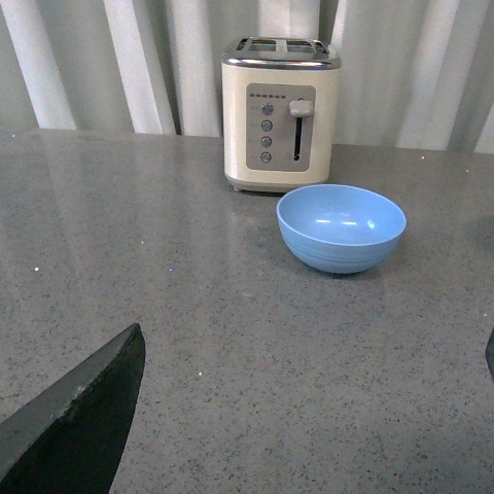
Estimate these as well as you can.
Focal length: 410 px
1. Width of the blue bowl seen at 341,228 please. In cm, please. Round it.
~13 centimeters
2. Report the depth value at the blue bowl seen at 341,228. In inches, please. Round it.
~19 inches
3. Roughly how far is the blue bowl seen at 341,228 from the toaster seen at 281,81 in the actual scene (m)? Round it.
~0.19 meters
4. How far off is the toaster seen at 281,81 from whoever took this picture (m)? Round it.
~0.49 meters
